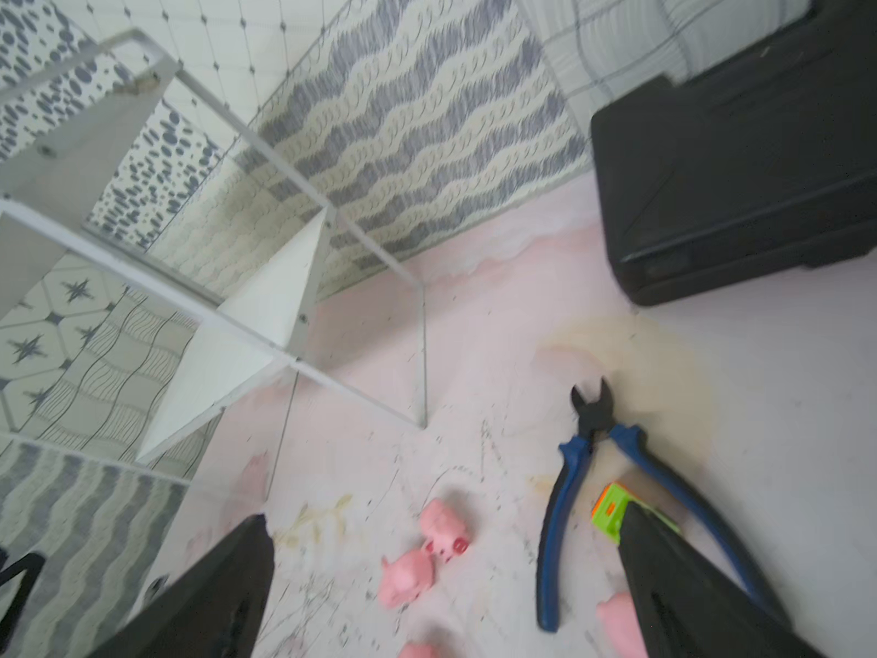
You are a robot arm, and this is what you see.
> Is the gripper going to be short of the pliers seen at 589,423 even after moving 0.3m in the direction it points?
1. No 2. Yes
1
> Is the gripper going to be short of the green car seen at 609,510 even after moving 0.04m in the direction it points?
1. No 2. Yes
2
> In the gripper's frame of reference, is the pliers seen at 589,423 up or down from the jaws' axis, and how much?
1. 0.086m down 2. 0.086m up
1
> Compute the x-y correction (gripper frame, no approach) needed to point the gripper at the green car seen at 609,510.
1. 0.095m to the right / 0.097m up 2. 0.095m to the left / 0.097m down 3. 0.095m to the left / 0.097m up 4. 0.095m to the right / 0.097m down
4
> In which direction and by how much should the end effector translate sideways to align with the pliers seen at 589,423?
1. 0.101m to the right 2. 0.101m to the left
1
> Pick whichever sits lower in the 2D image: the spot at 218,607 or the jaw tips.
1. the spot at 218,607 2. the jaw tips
1
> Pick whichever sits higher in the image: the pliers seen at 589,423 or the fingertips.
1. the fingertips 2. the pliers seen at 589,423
2
